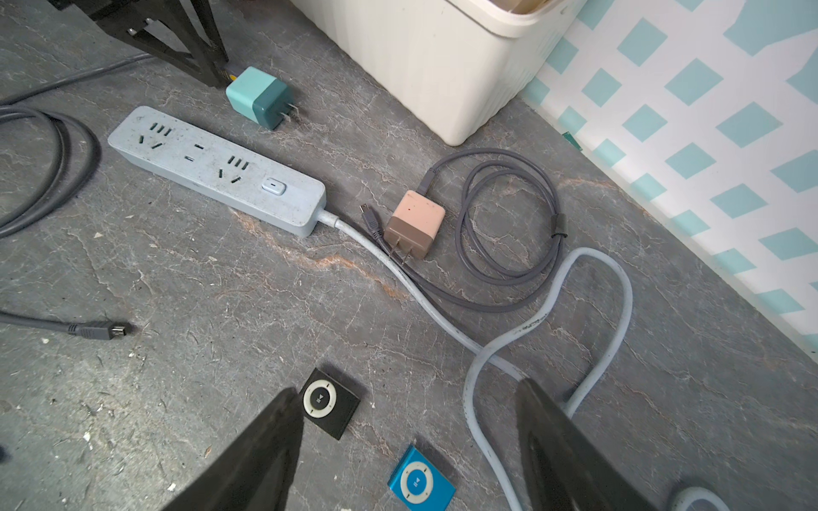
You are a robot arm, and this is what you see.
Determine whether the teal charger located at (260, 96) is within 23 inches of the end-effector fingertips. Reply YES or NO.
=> YES
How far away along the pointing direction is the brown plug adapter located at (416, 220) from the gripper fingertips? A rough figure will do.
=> About 7 inches
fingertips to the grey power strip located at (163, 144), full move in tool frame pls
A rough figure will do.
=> 8 inches to the left, 2 inches up, 7 inches forward
